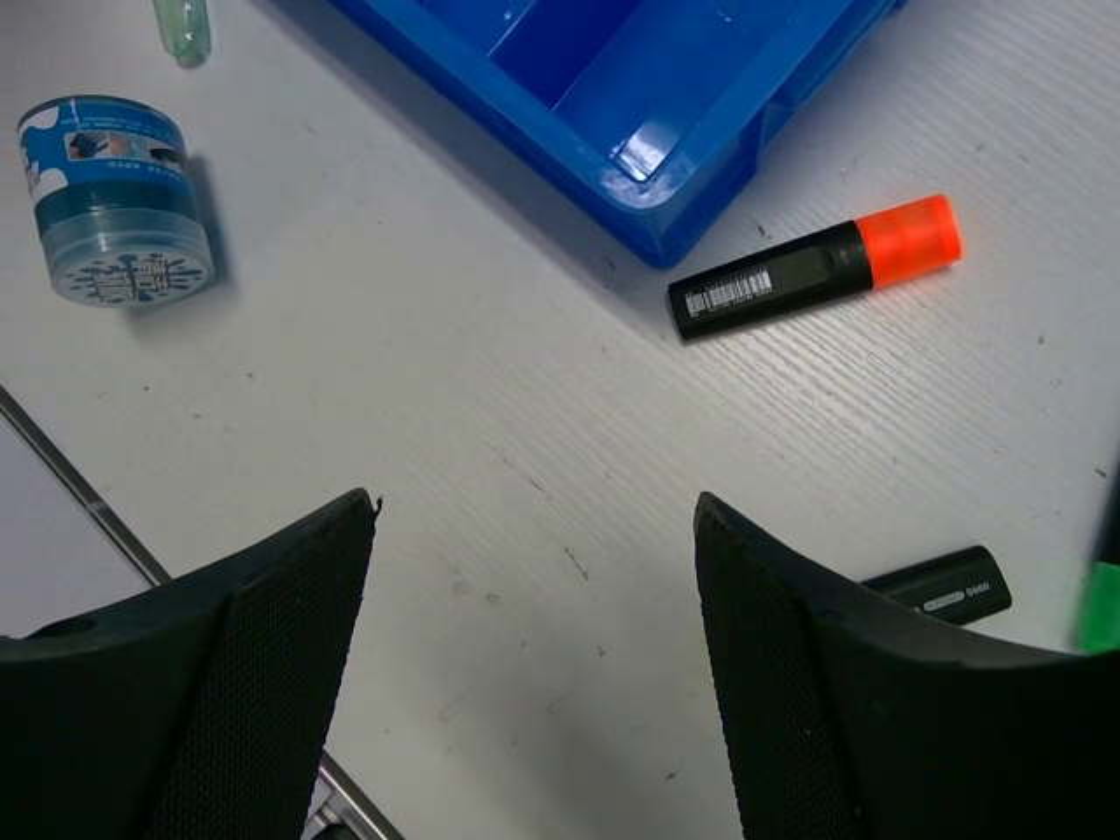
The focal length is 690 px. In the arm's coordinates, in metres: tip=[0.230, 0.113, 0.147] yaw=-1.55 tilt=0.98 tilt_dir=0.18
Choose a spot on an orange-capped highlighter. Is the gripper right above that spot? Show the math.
Orange-capped highlighter: at (893, 245)
Going straight down, the gripper lands at: (620, 495)
Error right in the picture: about 0.103 m
Error up in the picture: about 0.092 m
Picture right, in the arm's axes = (cos(yaw), sin(yaw)) = (cos(-1.55), sin(-1.55)) = (0.021, -1.000)
Picture up, in the arm's axes = (-sin(yaw), cos(yaw)) = (1.000, 0.021)
Move = error right * picture right + error up * picture up = 0.103 * (0.021, -1.000) + 0.092 * (1.000, 0.021) = (0.094, -0.101) m
New position = tip + move = (0.230, 0.113) + (0.094, -0.101) = (0.324, 0.012) m
Distance to move = sqrt(0.094^2 + (-0.101)^2) = 0.138 m
Lined up (within 0.02 m)? 0.138 >= 0.02, so no
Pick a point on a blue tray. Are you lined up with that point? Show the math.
Blue tray: at (643, 104)
Going straight down, the gripper lands at: (620, 495)
Error right in the picture: about 0.010 m
Error up in the picture: about 0.161 m
Picture right, in the arm's axes = (cos(yaw), sin(yaw)) = (cos(-1.55), sin(-1.55)) = (0.021, -1.000)
Picture up, in the arm's axes = (-sin(yaw), cos(yaw)) = (1.000, 0.021)
Move = error right * picture right + error up * picture up = 0.010 * (0.021, -1.000) + 0.161 * (1.000, 0.021) = (0.161, -0.007) m
New position = tip + move = (0.230, 0.113) + (0.161, -0.007) = (0.391, 0.106) m
Distance to move = sqrt(0.161^2 + (-0.007)^2) = 0.161 m
Lined up (within 0.02 m)? 0.161 >= 0.02, so no
